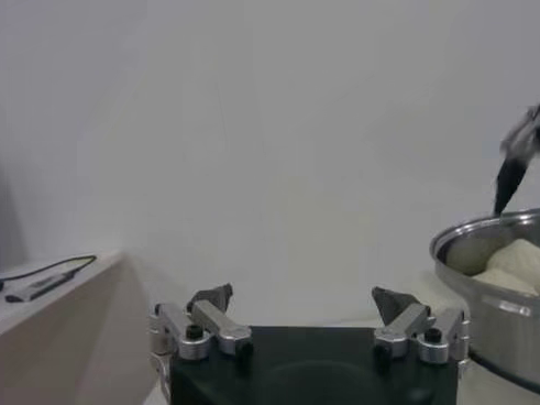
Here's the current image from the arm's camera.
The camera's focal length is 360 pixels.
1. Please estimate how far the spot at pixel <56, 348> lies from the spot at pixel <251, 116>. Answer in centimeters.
61.6 cm
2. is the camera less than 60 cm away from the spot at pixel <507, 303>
yes
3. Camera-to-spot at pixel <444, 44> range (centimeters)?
58.8 cm
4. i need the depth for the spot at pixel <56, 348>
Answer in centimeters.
75.8 cm
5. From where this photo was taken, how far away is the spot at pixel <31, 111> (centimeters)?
67.4 cm
